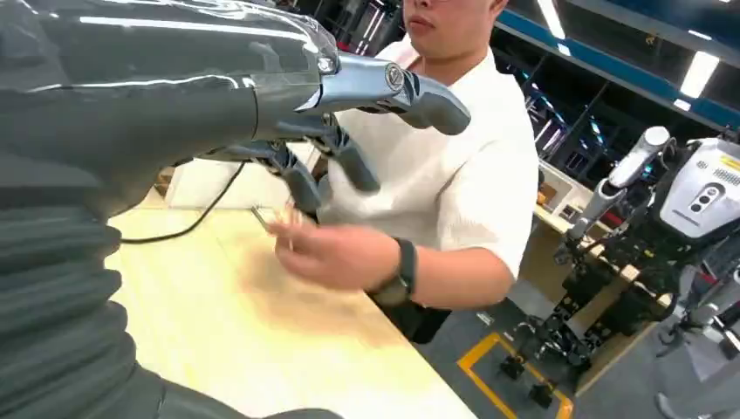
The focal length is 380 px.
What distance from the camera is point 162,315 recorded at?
0.335 metres

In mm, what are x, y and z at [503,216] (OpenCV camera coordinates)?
(184, 8, 539)

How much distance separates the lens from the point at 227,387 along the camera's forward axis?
31.3 cm

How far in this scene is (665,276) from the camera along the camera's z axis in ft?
5.206

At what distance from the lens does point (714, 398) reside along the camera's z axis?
8.329 feet

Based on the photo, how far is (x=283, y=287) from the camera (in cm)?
45.5

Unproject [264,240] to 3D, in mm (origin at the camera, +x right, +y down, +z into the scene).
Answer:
(-153, 40, 513)

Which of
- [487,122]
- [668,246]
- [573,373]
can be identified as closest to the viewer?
[487,122]

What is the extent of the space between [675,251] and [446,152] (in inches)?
59.05

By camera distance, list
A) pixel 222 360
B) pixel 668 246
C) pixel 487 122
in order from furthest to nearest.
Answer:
pixel 668 246 → pixel 487 122 → pixel 222 360

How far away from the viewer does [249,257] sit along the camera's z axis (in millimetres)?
466

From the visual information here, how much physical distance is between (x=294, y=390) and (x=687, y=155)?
1.778 meters

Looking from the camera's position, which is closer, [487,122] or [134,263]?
[134,263]

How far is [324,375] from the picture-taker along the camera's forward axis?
1.242 ft

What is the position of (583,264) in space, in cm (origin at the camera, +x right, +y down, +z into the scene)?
(98.8, 25.6, 177.1)

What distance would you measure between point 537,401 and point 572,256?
760 millimetres

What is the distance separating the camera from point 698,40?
293.4 cm

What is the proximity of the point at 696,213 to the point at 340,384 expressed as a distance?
1.645 meters

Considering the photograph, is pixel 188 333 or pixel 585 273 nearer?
pixel 188 333

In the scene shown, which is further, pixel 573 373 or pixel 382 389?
pixel 573 373

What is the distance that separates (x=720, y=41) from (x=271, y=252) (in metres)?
3.907

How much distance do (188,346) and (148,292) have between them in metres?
0.069

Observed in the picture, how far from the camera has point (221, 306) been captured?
14.95 inches
